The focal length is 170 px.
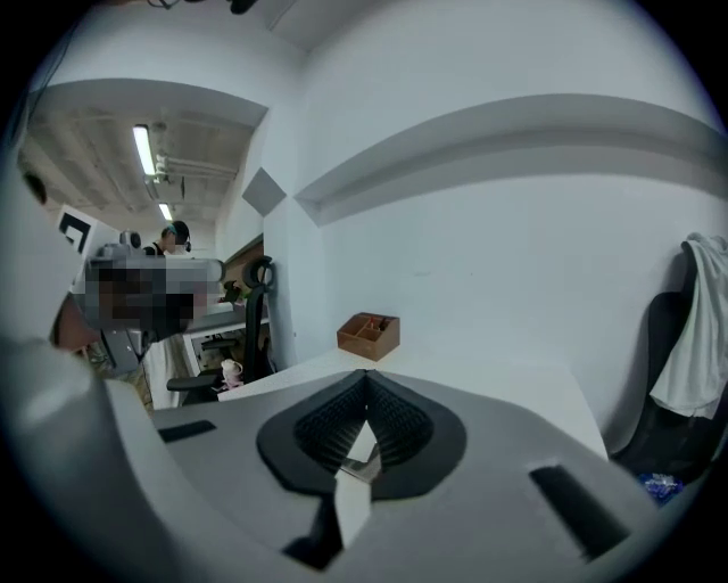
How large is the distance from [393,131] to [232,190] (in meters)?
3.277

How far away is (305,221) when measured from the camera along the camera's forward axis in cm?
87.2

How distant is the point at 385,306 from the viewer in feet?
2.306

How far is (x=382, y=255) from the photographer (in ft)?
2.246

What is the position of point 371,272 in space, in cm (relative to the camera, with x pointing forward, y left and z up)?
(73.0, -2.4, 6.3)

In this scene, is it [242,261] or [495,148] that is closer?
[495,148]

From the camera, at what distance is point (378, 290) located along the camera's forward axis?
715 millimetres

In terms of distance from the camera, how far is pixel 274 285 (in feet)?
3.094

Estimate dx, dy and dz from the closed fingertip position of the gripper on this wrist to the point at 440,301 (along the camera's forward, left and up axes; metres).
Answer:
(0.448, -0.262, 0.006)

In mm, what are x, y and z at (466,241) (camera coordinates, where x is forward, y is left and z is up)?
(480, -315, 141)

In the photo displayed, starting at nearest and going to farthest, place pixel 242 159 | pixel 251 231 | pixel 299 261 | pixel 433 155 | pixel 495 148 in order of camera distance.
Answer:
pixel 495 148 < pixel 433 155 < pixel 299 261 < pixel 251 231 < pixel 242 159

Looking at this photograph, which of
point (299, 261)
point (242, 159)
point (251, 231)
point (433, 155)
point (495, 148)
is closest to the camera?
point (495, 148)

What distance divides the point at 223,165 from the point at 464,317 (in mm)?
3600

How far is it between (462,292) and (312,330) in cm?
76.1

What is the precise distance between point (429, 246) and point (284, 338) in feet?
2.915

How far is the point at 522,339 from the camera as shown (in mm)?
395

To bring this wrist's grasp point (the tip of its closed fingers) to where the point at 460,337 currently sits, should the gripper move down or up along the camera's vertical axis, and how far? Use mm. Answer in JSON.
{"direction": "down", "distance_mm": 116}

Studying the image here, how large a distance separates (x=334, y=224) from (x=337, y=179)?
22.9cm

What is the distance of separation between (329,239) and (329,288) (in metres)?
0.263

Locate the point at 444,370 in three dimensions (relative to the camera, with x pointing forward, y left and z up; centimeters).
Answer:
(46.6, -23.9, -25.4)

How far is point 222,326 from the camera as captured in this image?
3.308ft

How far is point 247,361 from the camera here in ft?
2.112

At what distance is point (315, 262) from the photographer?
0.925 m

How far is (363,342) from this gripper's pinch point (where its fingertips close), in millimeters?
487

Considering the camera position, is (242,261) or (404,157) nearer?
(404,157)

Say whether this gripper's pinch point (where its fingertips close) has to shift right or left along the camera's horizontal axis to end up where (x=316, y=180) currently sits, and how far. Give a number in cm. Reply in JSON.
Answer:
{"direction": "left", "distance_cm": 21.0}

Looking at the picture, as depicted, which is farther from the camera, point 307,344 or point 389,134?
point 307,344
